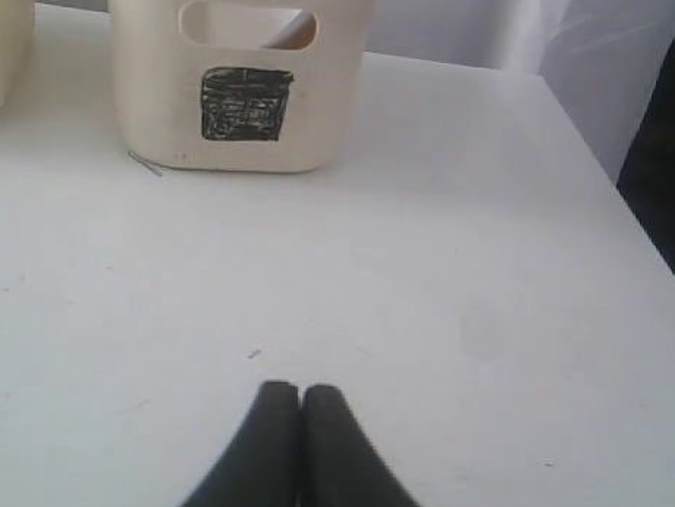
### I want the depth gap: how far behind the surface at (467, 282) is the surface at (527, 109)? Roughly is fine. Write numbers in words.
nine inches

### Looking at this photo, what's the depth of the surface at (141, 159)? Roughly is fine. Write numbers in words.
twenty inches

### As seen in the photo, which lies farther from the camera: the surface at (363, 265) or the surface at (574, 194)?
the surface at (574, 194)

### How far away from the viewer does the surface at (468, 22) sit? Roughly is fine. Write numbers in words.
thirty-one inches

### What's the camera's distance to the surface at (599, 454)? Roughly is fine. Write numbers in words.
thirteen inches

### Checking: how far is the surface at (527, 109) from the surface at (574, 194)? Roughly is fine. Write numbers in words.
six inches

